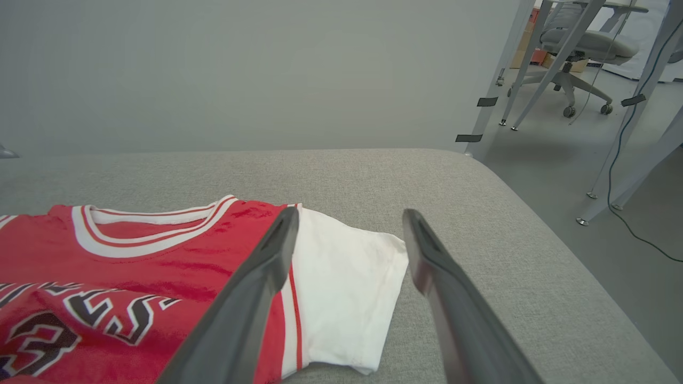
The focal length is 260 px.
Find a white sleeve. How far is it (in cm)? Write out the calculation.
Pixel: (349, 260)
Edge pixels: (334, 363), (355, 228)
Apparent size = sqrt((355 - 334)^2 + (363 - 228)^2) = 137 px
True size ≈ 12.1 cm
Depth = focal length * true size / apparent size = 260 * 12.1 / 137 = 23.0 cm
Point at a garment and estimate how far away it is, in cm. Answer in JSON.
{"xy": [114, 275], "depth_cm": 21.4}
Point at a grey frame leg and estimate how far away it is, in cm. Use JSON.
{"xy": [587, 15], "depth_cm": 101.5}
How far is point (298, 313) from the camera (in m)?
0.197
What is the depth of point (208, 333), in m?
0.058
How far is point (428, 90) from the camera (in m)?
0.575
